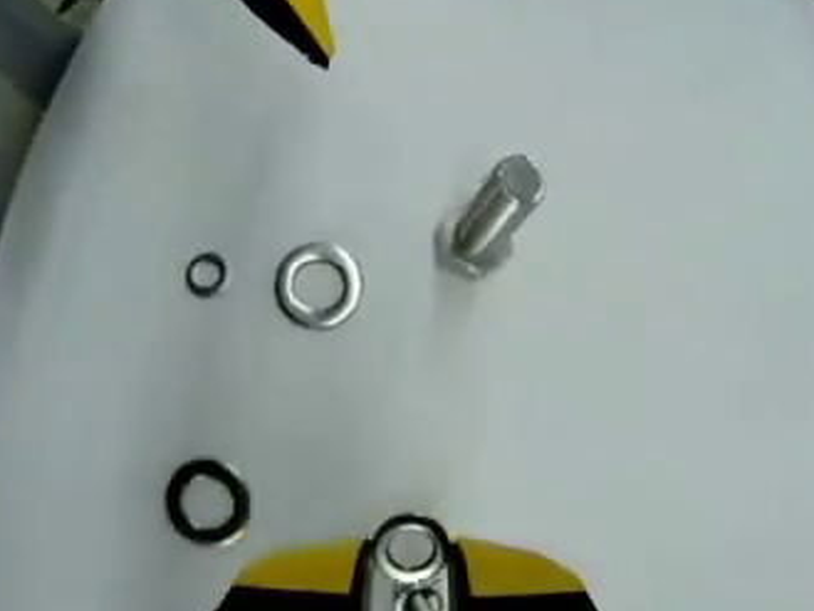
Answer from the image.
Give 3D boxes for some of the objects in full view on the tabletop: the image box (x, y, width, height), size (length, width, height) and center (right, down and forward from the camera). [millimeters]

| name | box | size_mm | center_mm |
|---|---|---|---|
| small metal bolt | [435, 153, 109, 127] | [26, 20, 66] | [29, -29, 193] |

